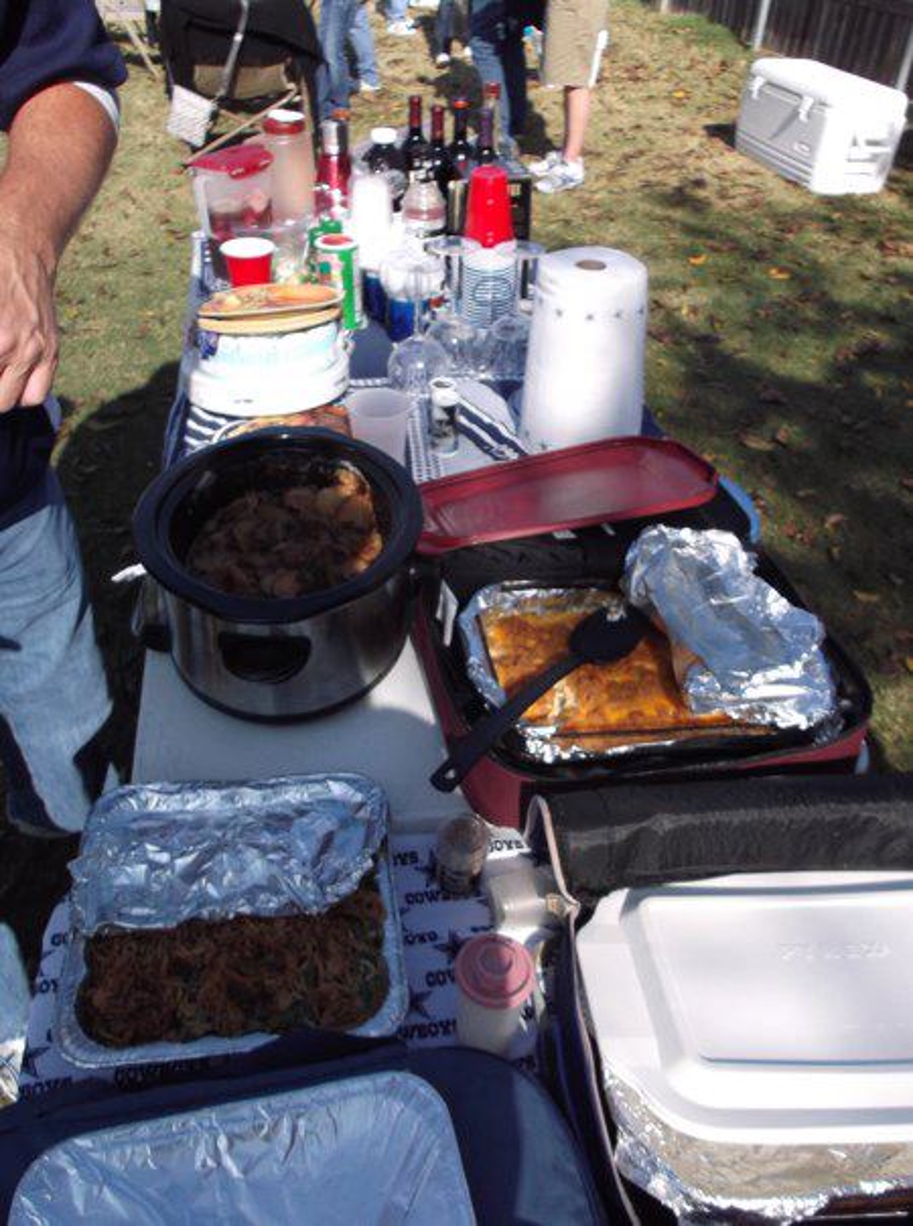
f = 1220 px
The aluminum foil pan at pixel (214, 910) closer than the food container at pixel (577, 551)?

yep

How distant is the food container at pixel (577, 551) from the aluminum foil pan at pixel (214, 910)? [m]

0.505 metres

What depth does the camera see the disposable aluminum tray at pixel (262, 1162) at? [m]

0.787 metres

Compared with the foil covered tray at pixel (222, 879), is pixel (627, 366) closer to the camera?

nope

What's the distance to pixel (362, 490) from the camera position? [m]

1.254 metres

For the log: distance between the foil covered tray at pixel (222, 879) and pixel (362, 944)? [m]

0.124 metres

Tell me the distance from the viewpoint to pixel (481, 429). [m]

1.599 metres

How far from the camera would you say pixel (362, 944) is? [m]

0.960 metres

